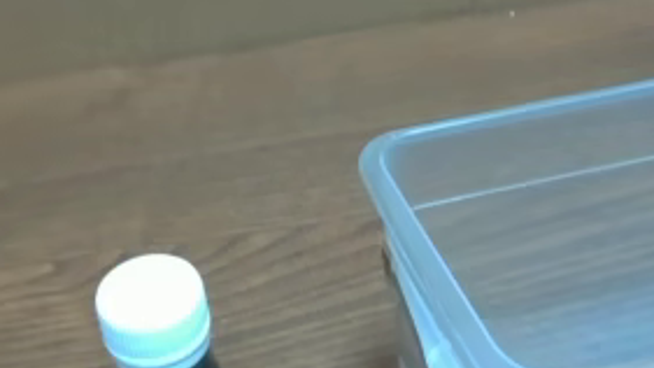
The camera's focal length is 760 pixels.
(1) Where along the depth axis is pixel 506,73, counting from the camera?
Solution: 53.3 cm
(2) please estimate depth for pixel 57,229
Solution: 40.8 cm
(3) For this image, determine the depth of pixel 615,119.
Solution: 29.9 cm
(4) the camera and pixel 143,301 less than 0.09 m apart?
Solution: no
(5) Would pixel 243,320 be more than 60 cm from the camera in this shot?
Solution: no
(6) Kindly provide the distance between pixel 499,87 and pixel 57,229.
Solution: 29.9 cm
